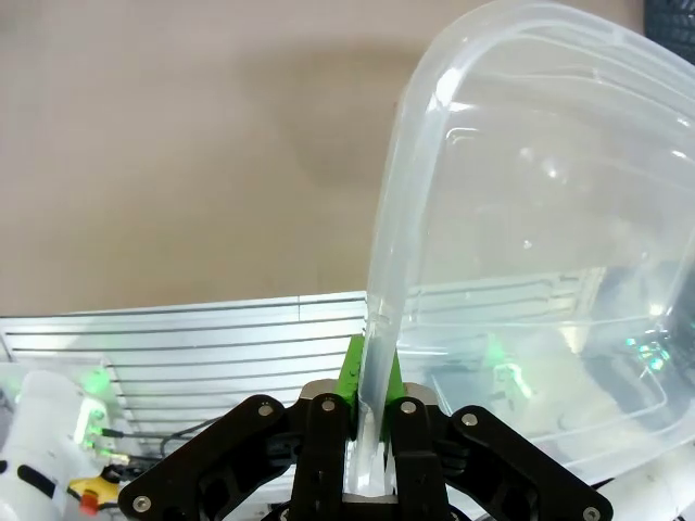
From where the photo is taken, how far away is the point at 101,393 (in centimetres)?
50.0

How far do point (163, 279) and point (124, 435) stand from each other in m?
0.421

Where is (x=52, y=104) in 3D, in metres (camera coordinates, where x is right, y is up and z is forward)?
(-0.219, 0.120, 0.216)

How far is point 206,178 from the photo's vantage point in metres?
0.272

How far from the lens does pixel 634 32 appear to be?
0.896 ft

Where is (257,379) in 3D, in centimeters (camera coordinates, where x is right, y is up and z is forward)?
(-13.2, -16.7, 55.4)

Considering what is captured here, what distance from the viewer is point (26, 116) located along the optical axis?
21.3cm

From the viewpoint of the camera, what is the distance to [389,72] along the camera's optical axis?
26.3 centimetres

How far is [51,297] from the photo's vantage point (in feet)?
0.926

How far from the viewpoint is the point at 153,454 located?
571 millimetres

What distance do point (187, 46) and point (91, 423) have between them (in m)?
0.540

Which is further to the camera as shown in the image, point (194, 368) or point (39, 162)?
point (194, 368)

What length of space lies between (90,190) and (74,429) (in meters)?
0.396

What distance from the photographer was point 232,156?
26.9 cm

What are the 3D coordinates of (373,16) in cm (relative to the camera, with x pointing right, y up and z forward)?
(1.8, 17.7, 24.1)

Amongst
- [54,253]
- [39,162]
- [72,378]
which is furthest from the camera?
[72,378]

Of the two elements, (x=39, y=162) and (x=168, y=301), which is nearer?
(x=39, y=162)

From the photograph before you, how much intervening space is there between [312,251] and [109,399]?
44.9 cm

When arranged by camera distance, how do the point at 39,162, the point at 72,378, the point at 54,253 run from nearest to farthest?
the point at 39,162, the point at 54,253, the point at 72,378

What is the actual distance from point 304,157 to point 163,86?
0.117m

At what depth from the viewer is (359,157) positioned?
28.9 cm

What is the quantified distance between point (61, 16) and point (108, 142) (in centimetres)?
11.0
